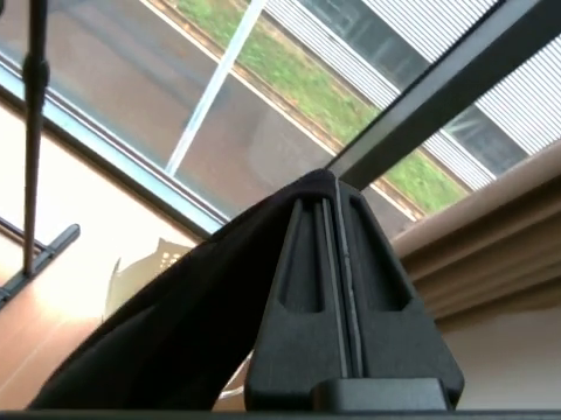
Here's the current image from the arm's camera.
<question>Give the 3D distance separating the surface at [489, 55] and the surface at [102, 305]. Say it as you would aloud.</question>
<answer>One hundred twenty-one centimetres</answer>
<question>Camera-to-surface at [236, 187] range? Say it as you would aloud.</question>
<answer>One hundred forty-five centimetres</answer>
<question>Determine the additional camera distance of the surface at [130, 139] over the surface at [102, 305]. Say it as you would aloud.</question>
<answer>Twenty-eight centimetres</answer>
<question>What is the depth value of the surface at [239, 106]? Say it as you would aloud.</question>
<answer>One hundred nineteen centimetres</answer>
<question>Find which of the surface at [199, 165] and the surface at [462, 77] lies farther from the camera.</question>
<answer>The surface at [199, 165]</answer>
<question>How far from the camera would you say the surface at [489, 55] is? Say it as you would aloud.</question>
<answer>Sixty centimetres</answer>
